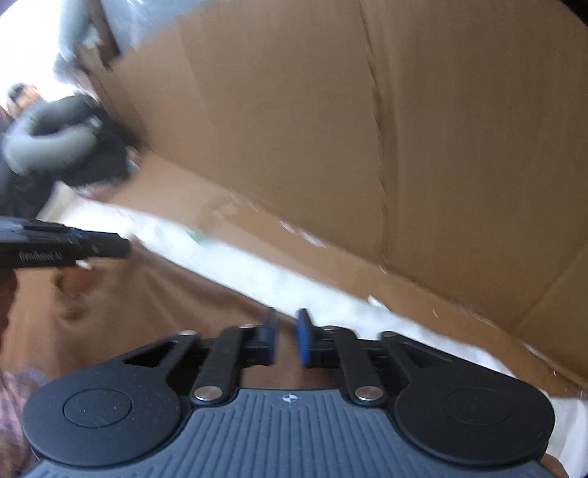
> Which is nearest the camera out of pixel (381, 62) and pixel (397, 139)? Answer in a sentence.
Pretty sure it's pixel (381, 62).
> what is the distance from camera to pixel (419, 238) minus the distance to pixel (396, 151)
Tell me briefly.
Something like 2.8cm.
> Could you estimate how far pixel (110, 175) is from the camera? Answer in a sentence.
Its depth is about 42.8cm.
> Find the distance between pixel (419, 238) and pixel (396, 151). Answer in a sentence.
I get 5.8cm.
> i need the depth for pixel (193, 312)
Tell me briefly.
About 19.2cm.
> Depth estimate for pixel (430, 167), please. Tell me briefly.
11.5cm.
